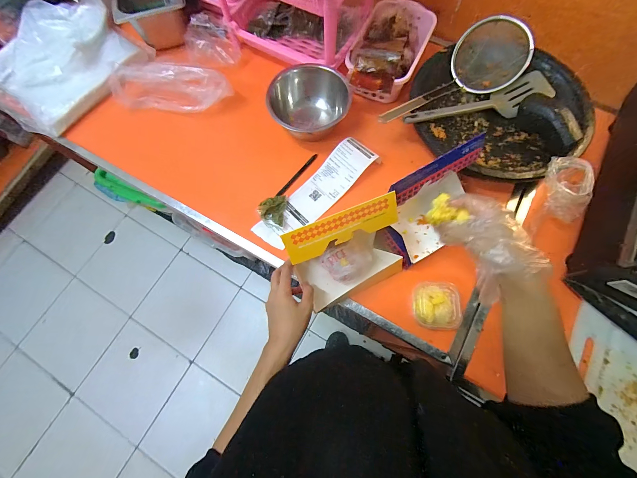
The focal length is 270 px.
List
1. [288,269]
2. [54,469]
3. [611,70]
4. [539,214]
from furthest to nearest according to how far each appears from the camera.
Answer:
[54,469] → [611,70] → [539,214] → [288,269]

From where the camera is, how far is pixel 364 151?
1.788 feet

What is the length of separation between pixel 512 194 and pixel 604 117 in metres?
0.307

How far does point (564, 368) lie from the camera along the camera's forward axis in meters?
0.295

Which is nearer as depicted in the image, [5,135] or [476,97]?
[476,97]

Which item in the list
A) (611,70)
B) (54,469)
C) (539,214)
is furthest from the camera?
(54,469)

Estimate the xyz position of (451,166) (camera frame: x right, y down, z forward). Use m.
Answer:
(0.209, -0.114, 0.421)

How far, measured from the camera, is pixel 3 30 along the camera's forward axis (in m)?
0.644

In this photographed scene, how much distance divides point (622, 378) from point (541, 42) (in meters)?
0.726

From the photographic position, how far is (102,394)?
4.174ft

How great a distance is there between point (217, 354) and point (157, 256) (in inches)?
26.80

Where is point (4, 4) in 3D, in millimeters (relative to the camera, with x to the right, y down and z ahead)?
(-735, -549, 629)

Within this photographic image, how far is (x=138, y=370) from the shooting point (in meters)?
1.330

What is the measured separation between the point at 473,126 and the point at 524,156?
115 millimetres

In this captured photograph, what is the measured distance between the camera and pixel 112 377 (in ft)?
4.209

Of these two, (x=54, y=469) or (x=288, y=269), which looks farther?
(x=54, y=469)

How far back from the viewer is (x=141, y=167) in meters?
0.760

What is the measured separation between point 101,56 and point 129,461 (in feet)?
4.983

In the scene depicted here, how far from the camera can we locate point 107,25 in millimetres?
666

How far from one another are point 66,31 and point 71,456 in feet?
5.639

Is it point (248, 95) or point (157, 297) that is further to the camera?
point (157, 297)

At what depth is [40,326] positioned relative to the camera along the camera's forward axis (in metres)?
1.340

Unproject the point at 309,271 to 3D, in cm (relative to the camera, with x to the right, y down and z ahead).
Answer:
(-1.8, 6.3, 51.7)
